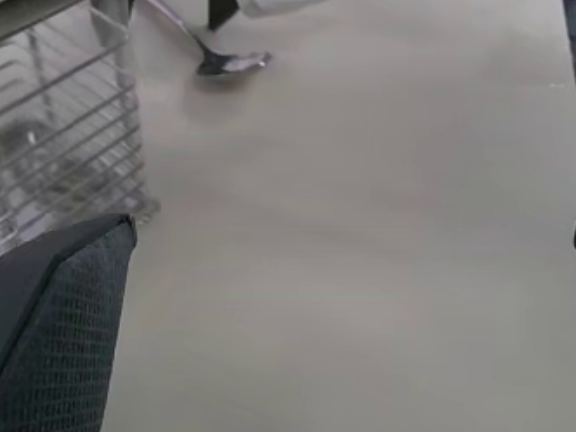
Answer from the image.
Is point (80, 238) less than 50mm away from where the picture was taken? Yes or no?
No
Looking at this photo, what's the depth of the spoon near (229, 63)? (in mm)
Around 376mm.
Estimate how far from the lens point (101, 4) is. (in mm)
Point (101, 4) sits about 216mm away.
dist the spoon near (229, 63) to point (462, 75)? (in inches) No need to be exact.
Somewhere around 5in.
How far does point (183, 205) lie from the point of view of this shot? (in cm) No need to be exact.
Depth: 32cm.
